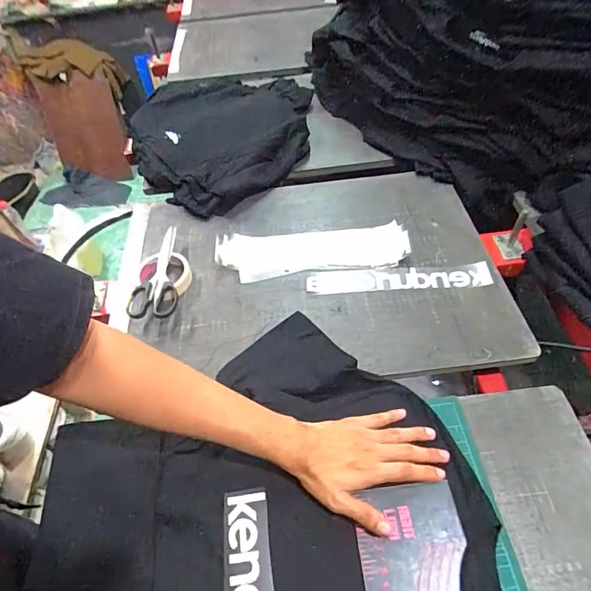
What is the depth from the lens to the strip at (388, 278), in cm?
67.7
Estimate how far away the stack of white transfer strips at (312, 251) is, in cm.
71.3
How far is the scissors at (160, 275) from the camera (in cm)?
69.0
